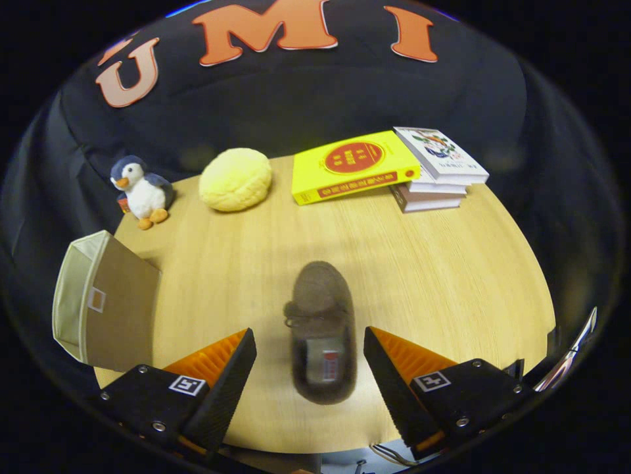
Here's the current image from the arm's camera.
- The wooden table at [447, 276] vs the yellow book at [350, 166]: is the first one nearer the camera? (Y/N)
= Y
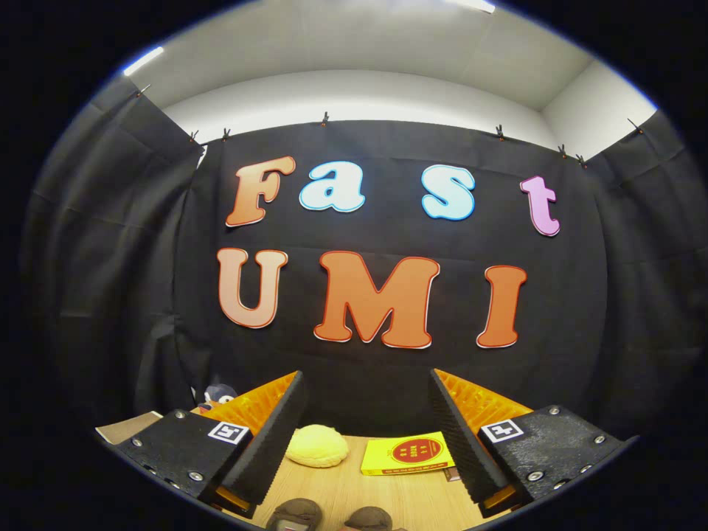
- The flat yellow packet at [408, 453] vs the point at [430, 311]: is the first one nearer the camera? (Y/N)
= Y
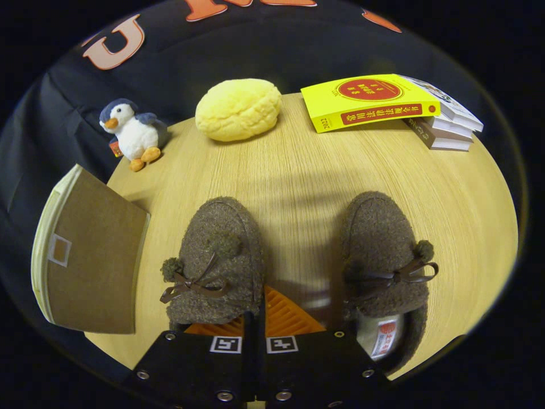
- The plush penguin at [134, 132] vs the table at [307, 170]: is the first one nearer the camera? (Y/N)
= N
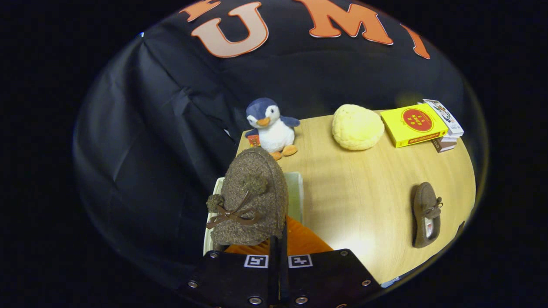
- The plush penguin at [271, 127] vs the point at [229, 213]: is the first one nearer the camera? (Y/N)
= N
